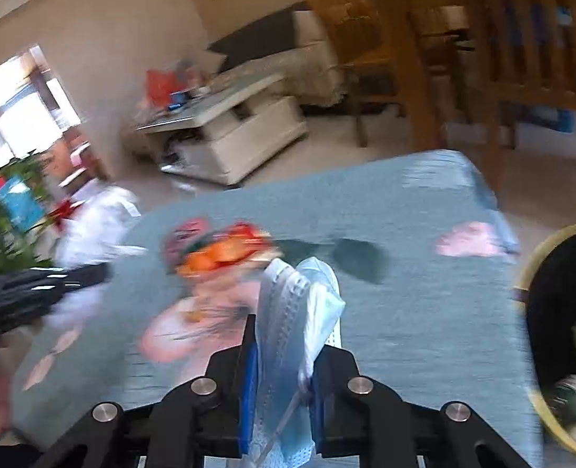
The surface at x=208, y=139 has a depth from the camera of 5 ft.
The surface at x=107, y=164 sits 10 ft from the camera.
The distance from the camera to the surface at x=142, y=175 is 9 ft.
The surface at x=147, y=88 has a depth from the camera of 7 ft.
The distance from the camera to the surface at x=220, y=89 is 6 ft.
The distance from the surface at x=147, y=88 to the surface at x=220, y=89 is 2 ft.
